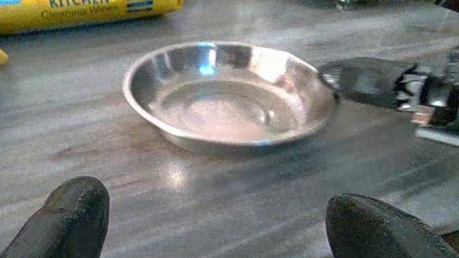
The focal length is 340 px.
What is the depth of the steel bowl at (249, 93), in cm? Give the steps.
True size ≈ 15.9 cm
Edge pixels: (125, 95), (333, 93)
Apparent size = √((333 - 125)² + (95 - 93)²) = 208 px
Depth = focal length · true size / apparent size = 340 · 15.9 / 208 = 26.0 cm
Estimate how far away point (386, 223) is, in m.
0.077
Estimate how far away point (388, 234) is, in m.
0.074
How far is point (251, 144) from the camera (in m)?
0.218
